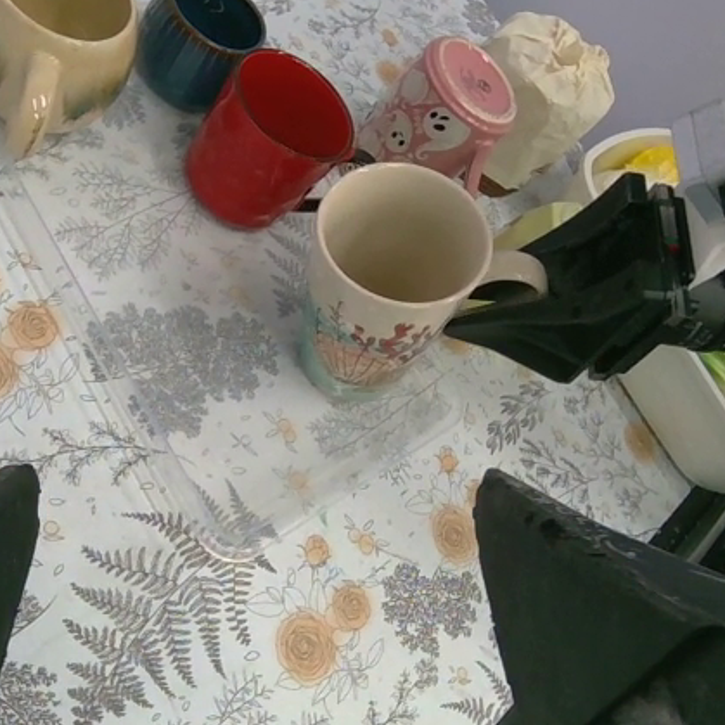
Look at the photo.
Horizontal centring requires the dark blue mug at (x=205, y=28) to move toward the right.
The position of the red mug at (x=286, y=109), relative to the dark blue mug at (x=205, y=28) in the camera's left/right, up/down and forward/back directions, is 2.3 inches to the right, 2.6 inches down and 0.8 inches back.
